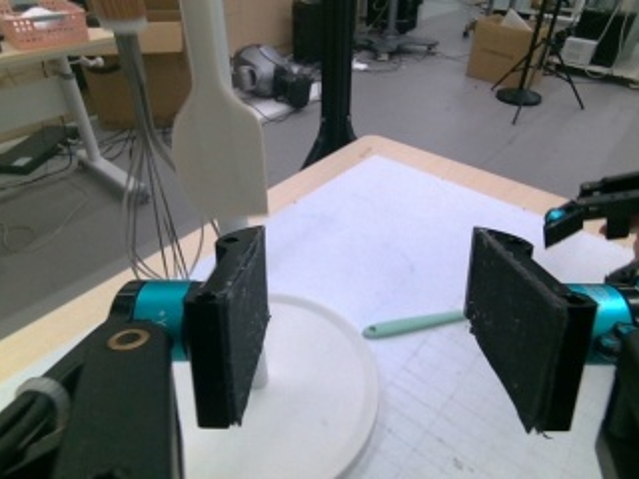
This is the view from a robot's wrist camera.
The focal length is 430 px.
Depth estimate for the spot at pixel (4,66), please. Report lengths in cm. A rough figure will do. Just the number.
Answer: 119
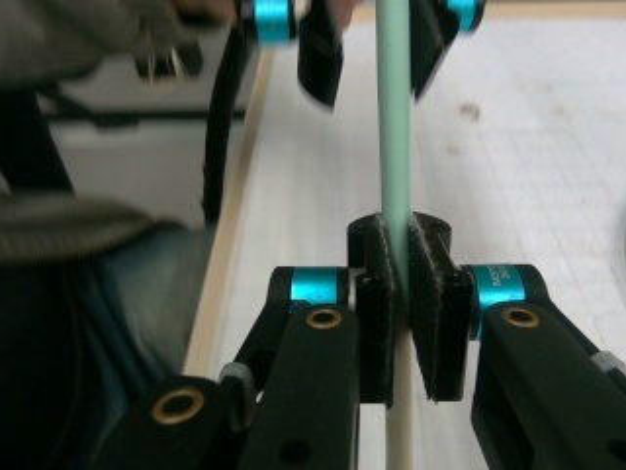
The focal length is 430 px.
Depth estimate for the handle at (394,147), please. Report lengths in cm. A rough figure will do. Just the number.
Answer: 10
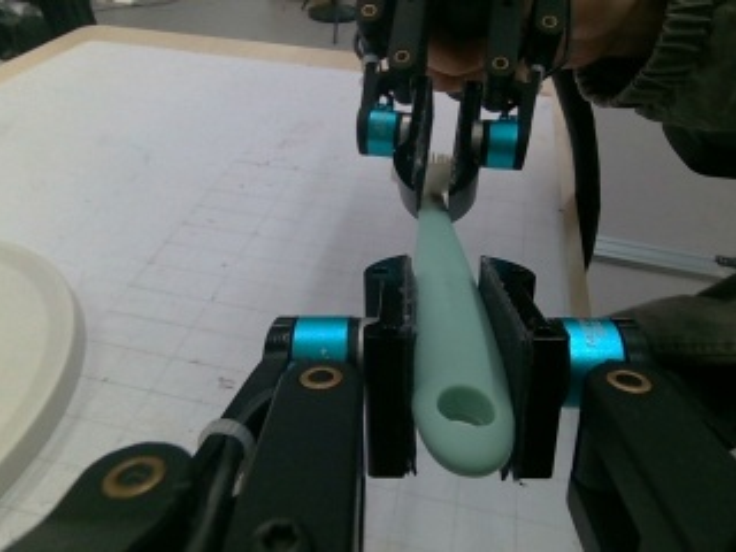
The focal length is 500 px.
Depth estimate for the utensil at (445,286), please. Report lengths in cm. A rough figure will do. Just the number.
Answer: 10
